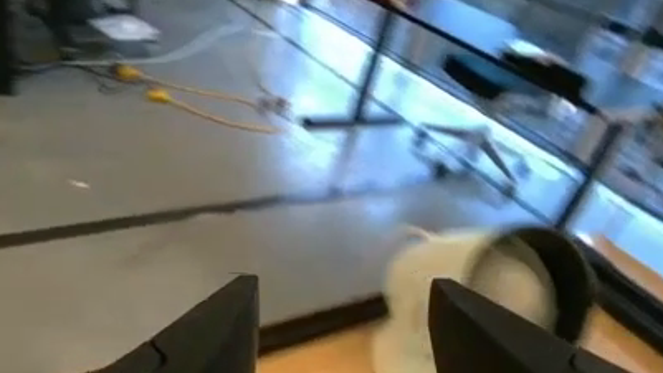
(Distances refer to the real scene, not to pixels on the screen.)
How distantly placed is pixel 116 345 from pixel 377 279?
101.9cm

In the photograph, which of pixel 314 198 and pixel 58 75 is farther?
pixel 58 75

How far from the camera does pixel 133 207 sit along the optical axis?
6.704ft

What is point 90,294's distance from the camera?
1.60 m

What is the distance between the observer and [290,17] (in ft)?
16.52

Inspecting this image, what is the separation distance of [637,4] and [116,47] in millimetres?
3127

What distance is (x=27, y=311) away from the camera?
1.48 meters

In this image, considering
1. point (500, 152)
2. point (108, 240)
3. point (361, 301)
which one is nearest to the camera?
point (361, 301)

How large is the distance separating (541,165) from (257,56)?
2.11 metres

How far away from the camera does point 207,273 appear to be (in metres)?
1.84

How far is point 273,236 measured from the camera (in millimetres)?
2148

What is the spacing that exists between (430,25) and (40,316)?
73.48 inches

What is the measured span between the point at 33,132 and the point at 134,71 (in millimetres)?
956

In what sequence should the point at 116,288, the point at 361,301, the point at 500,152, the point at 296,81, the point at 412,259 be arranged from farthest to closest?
the point at 296,81 → the point at 500,152 → the point at 116,288 → the point at 361,301 → the point at 412,259

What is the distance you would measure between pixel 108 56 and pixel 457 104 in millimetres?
2382

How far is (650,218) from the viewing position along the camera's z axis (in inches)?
118.66

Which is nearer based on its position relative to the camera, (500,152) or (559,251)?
(559,251)

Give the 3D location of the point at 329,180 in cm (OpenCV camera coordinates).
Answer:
(-1.4, -2.7, 268.2)

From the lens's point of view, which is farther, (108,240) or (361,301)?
(108,240)

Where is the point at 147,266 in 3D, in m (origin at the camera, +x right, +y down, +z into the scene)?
(-0.630, 0.274, 1.782)

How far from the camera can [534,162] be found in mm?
3521

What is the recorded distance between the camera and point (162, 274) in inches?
69.75

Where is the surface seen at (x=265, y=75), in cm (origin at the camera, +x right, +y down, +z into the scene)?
(-46.1, -76.3, 368.1)
